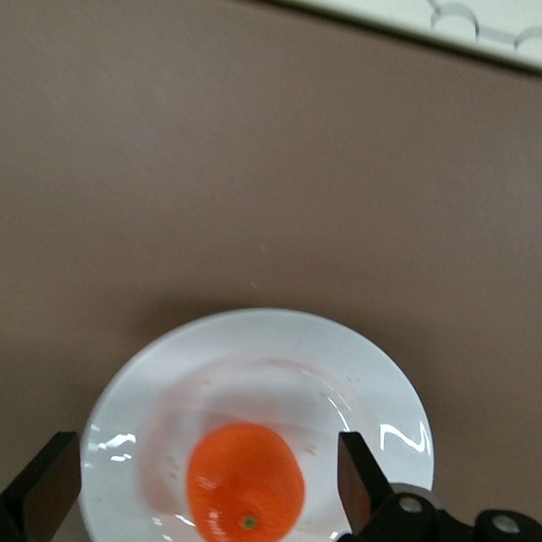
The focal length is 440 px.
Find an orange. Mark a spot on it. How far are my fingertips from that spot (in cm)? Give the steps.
Where the fingertips would meet: pixel (209, 441), depth ≈ 16.4 cm
Orange: pixel (245, 491), depth ≈ 24.5 cm
Ahead = object depth − fingertip depth = 24.5 − 16.4 = 8.1 cm
Right of the fingertips ≈ 1.5 cm
Down from the fingertips ≈ 5.9 cm
Total distance = √(ahead² + right² + down²) = √(8.1² + 1.5² + 5.9²) = 10.1 cm
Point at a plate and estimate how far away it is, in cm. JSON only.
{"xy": [256, 344], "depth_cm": 27.6}
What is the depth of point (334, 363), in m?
0.278
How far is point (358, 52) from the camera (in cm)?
26.6
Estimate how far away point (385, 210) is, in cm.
28.3
